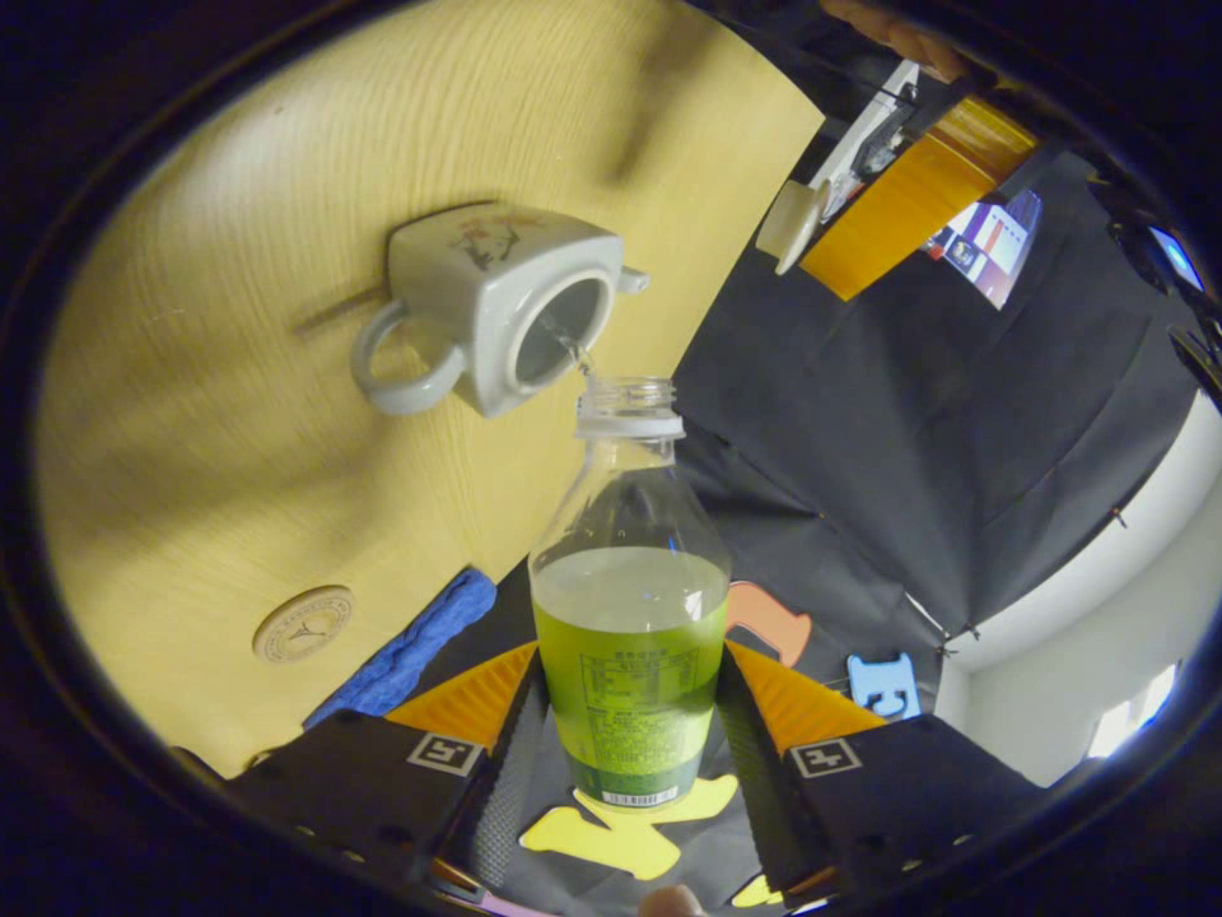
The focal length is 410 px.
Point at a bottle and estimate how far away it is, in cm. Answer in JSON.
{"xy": [628, 558], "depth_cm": 9.8}
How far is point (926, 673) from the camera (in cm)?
108.7
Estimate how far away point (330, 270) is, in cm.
9.6
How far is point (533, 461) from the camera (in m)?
0.460
